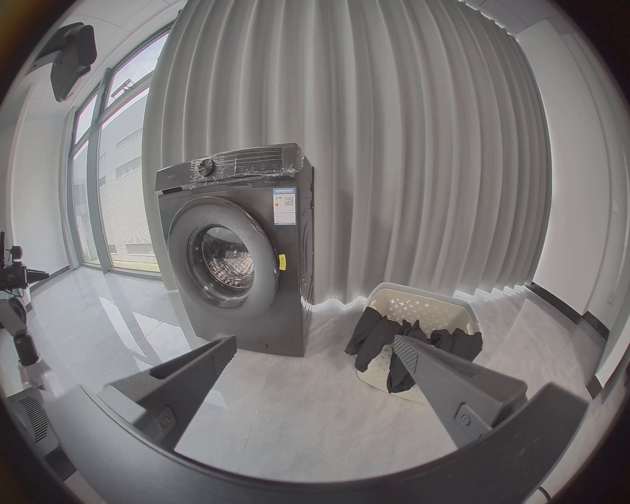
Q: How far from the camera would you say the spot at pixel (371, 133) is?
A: 80.7 cm
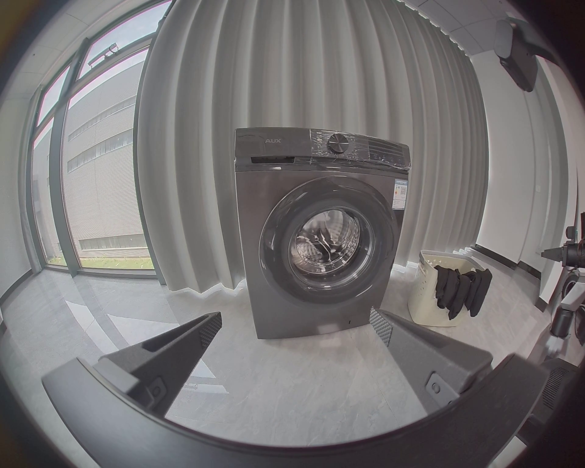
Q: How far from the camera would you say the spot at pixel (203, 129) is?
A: 67.1 cm
